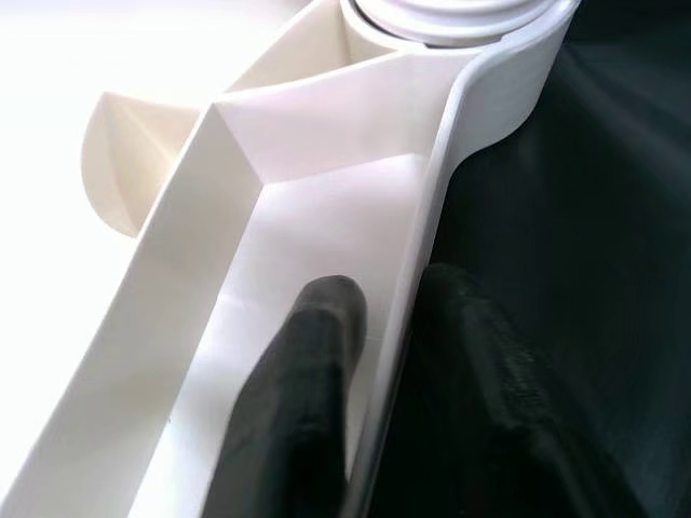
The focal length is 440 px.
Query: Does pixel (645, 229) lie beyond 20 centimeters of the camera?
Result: No
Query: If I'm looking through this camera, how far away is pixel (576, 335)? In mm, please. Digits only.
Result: 105
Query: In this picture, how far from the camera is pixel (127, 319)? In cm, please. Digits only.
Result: 11.7
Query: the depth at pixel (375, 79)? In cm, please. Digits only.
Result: 12.9
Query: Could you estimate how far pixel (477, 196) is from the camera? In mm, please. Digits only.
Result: 133
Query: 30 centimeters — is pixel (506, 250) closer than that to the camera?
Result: Yes
